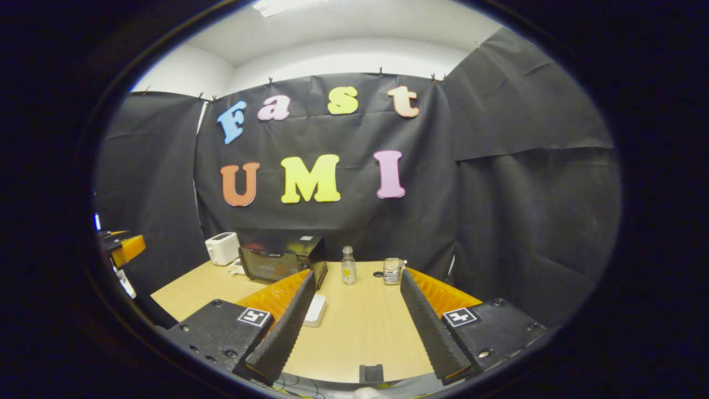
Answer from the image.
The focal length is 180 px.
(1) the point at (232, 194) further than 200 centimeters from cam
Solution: No.
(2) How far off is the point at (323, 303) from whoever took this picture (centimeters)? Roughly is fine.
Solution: 51 centimeters.
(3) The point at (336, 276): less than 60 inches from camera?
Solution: Yes.
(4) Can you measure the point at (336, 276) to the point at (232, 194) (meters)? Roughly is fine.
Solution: 0.91 meters.
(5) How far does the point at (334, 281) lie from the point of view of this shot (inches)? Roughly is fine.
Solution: 29 inches.
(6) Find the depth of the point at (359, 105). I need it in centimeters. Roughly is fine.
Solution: 95 centimeters.
